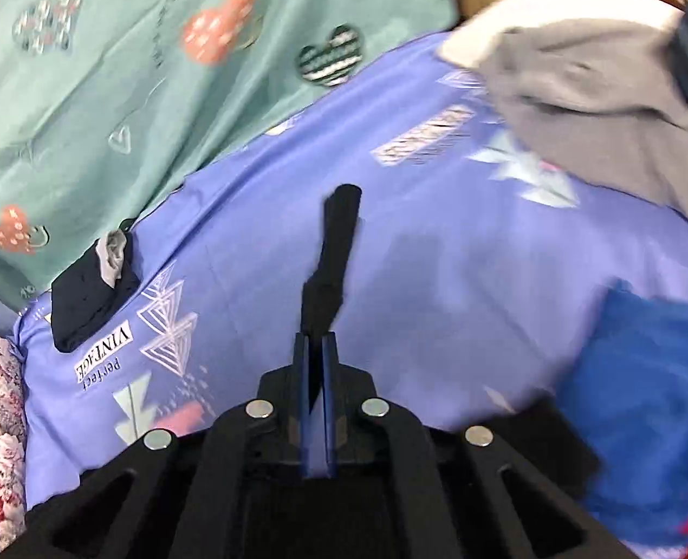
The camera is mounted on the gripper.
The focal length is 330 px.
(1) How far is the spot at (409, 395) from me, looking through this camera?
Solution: 27.6 cm.
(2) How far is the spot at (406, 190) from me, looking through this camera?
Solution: 38.6 cm.
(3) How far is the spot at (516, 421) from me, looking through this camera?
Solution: 22.4 cm.
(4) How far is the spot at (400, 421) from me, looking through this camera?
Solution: 7.7 cm.
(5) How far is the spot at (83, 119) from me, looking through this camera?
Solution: 36.4 cm.
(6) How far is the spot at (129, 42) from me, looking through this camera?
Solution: 32.5 cm.
